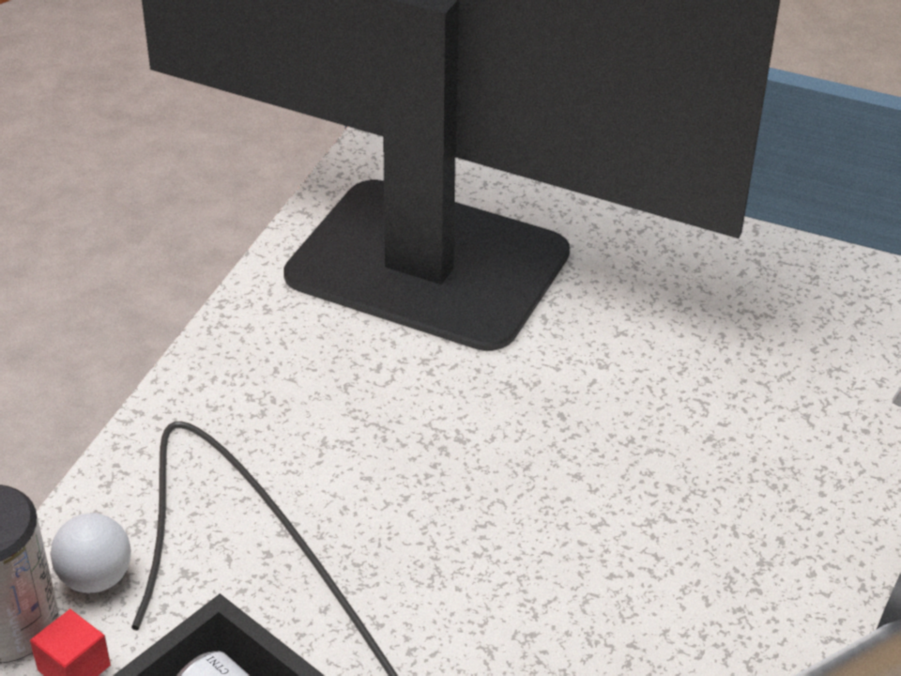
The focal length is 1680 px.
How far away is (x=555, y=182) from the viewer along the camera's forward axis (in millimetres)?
1367

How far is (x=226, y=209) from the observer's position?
2.963m

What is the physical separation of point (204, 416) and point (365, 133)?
1.352 ft

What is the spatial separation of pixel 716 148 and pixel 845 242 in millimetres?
299

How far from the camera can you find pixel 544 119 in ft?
4.372

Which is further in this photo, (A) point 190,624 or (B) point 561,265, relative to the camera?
(B) point 561,265

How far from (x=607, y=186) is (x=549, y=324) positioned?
0.148m

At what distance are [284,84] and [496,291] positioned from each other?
0.253m

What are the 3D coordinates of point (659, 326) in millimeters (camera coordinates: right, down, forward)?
(179, -10, 1437)

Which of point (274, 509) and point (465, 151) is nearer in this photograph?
point (274, 509)

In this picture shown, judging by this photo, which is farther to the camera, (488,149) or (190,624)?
(488,149)

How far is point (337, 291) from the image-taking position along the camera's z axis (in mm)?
1450

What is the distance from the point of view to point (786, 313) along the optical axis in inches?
57.17

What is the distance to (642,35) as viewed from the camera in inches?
49.01

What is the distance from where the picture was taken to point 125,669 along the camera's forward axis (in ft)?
3.508

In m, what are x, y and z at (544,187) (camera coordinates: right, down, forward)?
(0.089, -0.142, 1.582)

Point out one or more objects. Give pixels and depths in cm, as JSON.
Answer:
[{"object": "cube", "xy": [70, 648], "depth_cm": 113.0}]

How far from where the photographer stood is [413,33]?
4.274 feet
